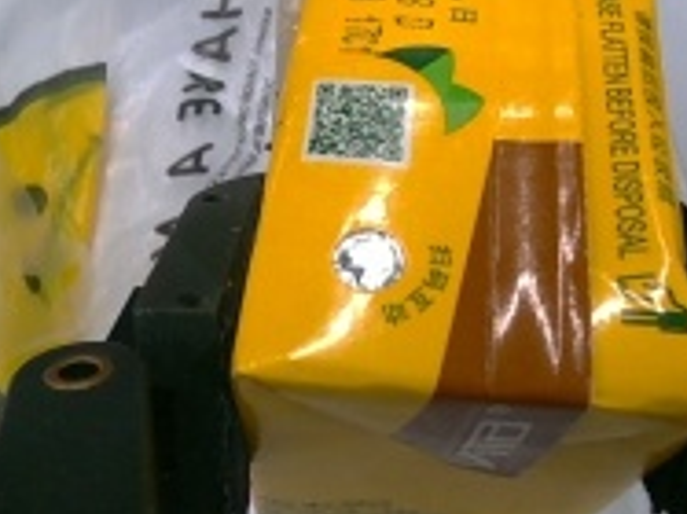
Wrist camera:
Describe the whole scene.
A shiny package with printed text and a code sits close to the camera, next to dark gripper parts at the left. Behind them on the left is pale, glossy packaging with large dark letters and a yellow picture on it.

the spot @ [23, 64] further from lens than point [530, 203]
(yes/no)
yes

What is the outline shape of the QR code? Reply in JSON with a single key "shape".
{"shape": "square"}

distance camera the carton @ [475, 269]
2.9 inches

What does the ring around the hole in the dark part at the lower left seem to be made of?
Copper-coloured metal

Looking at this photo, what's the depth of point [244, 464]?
3.4 inches

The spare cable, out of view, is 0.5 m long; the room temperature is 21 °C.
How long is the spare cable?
0.5 m

